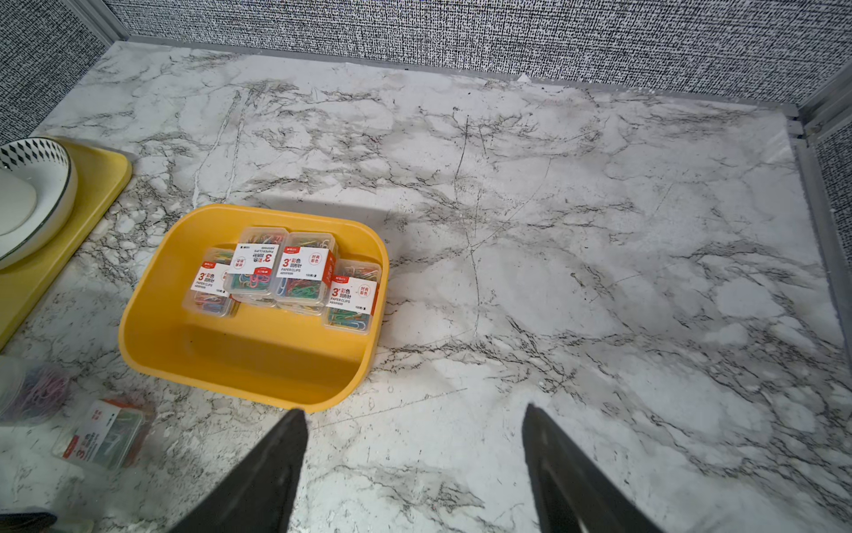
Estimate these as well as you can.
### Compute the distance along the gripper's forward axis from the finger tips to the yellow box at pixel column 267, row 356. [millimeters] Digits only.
178

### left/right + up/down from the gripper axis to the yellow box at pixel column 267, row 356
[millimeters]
160 left and 142 down

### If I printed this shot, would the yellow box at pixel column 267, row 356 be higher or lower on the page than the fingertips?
higher

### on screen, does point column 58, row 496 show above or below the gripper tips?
below

